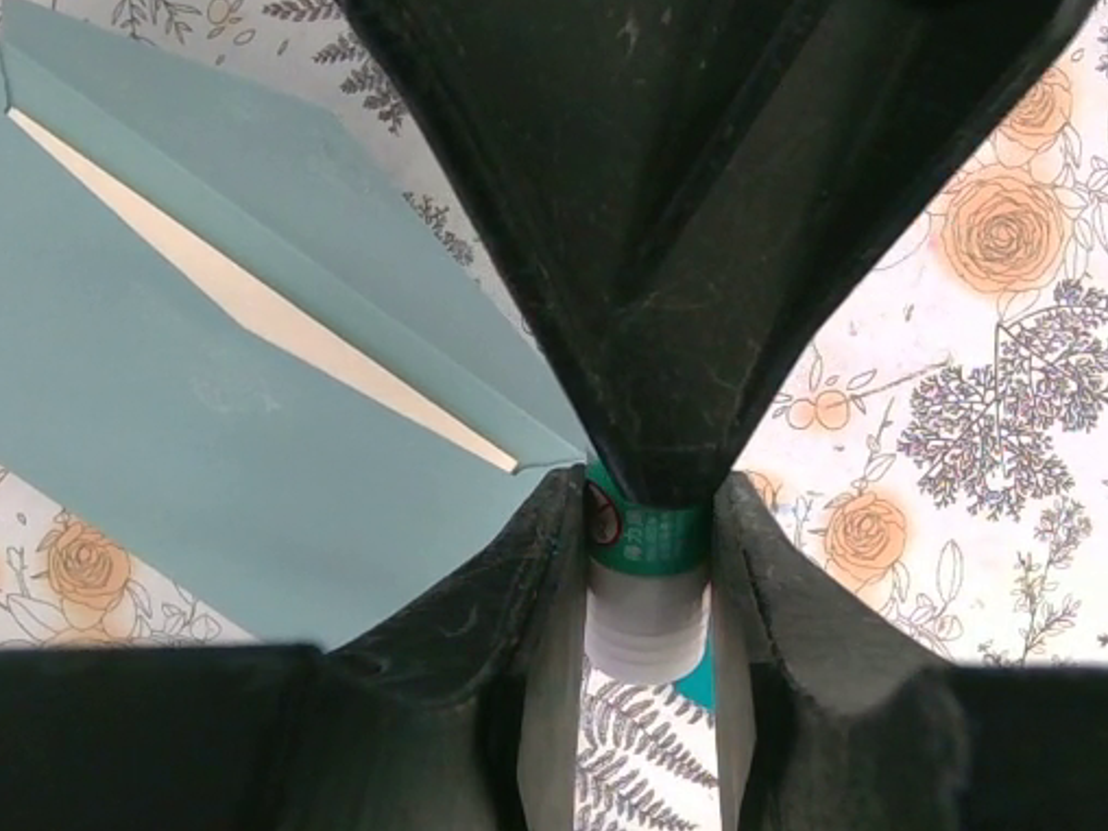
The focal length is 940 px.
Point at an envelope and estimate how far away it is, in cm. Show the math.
Position in the image: (147, 288)
Edges: (97, 524), (355, 140)
Size in the image = sqrt((355 - 97)^2 + (524 - 140)^2) = 463 px
Actual size: about 14.7 cm
Depth = focal length * actual size / size in the image = 940 * 14.7 / 463 = 29.8 cm
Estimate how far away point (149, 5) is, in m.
0.283
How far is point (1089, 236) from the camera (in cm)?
29.7
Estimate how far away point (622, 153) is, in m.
0.094
